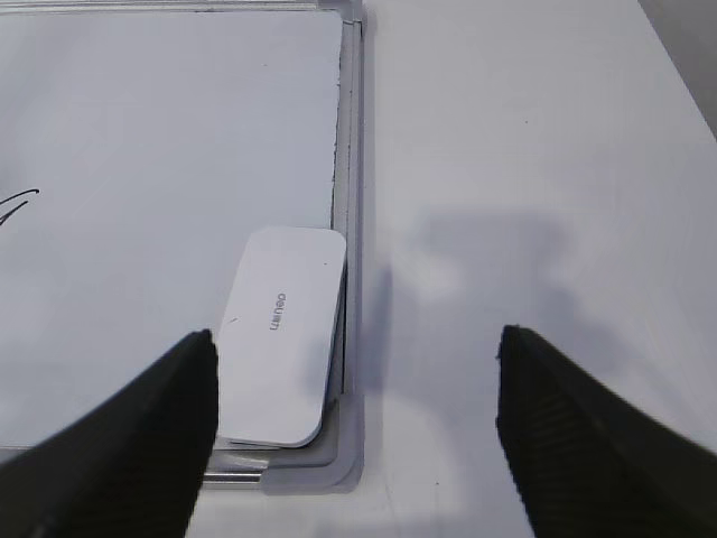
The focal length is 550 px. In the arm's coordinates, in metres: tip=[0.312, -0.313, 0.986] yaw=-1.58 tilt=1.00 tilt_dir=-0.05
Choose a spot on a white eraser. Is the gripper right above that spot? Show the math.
White eraser: at (281, 334)
Going straight down, the gripper lands at: (330, 496)
Gap right in the image ≈ -0.028 m
Gap up in the image ≈ 0.077 m
Image right, in the arm's axes = (cos(yaw), sin(yaw)) = (cos(-1.58), sin(-1.58)) = (-0.009, -1.000)
Image up, in the arm's axes = (-sin(yaw), cos(yaw)) = (1.000, -0.009)
Move = gap right · image right + gap up · image up = -0.028 · (-0.009, -1.000) + 0.077 · (1.000, -0.009) = (0.077, 0.027) m
Goal = tip + move = (0.312, -0.313) + (0.077, 0.027) = (0.389, -0.286) m
Length of the move = √(0.077² + 0.027²) = 0.082 m
Lined up (within 0.02 m)? 0.082 ≥ 0.02, so no
